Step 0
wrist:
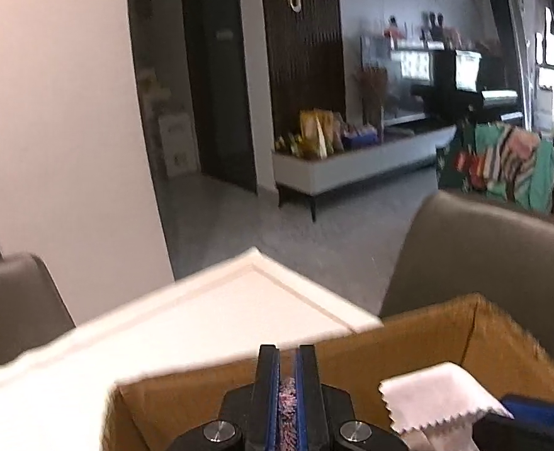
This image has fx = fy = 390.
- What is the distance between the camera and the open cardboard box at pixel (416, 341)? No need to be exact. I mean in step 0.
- 223 mm
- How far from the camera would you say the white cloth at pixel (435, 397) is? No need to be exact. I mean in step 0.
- 136 mm
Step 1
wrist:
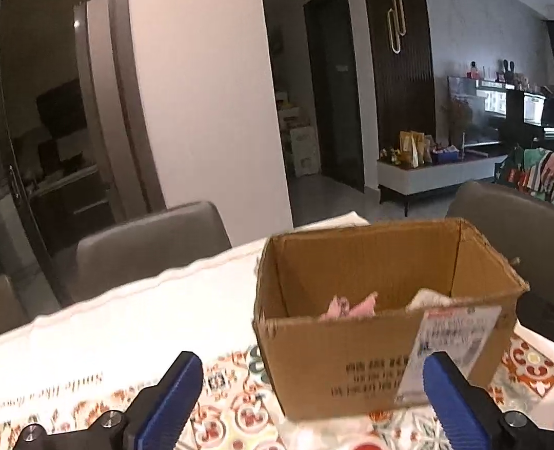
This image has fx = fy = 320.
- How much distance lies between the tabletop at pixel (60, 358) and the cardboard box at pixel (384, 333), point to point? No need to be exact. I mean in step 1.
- 544 mm
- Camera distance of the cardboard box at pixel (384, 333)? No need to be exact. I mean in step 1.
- 220 mm
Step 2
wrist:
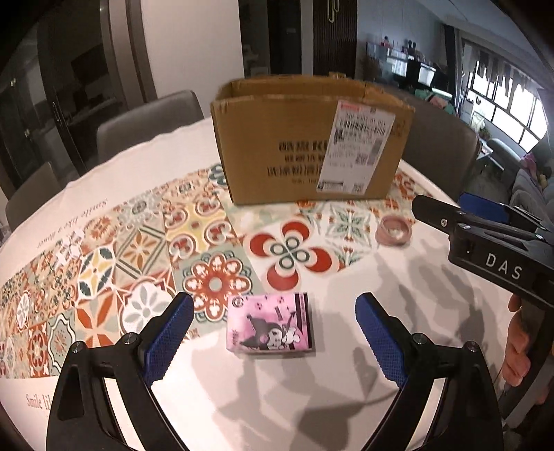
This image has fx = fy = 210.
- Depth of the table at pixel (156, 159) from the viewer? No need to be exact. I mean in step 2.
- 423 mm
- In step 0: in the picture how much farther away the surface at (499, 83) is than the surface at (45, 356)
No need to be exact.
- 3391 mm
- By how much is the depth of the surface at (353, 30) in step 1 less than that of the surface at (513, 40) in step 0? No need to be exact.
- 1184 mm
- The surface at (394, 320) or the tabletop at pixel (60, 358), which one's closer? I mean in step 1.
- the surface at (394, 320)
